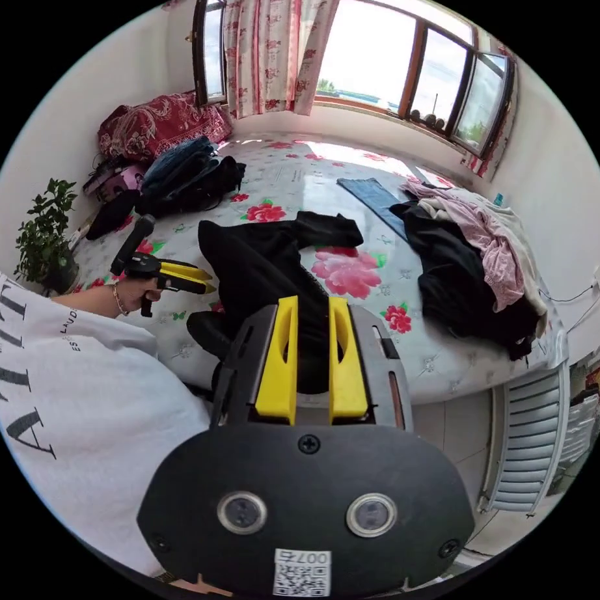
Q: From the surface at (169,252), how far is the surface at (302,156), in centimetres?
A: 109.9 cm
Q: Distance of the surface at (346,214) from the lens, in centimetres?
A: 67.8 cm
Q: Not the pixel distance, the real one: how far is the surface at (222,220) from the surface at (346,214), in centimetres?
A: 48.2 cm
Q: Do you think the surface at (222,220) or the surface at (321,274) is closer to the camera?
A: The surface at (321,274)
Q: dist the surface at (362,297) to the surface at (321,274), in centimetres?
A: 12.8 cm
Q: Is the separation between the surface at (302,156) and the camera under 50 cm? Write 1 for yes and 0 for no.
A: 0
